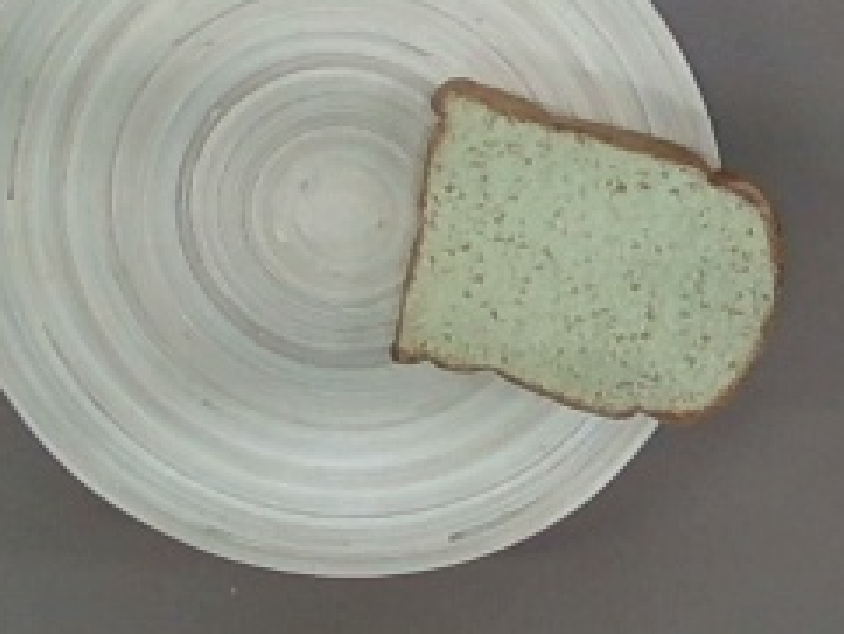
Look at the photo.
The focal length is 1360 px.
Is the bread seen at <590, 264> narrow enough to fit between gripper fingers that open to 9 in?
(1) Yes
(2) No
(1)
Down or up in the picture: which way must the round beige wooden plate seen at <190, 113> go to end up at the bread?
(1) down
(2) up
(1)
In the photo, does the bread lie right or left of the round beige wooden plate seen at <190, 113>?
(1) right
(2) left
(1)
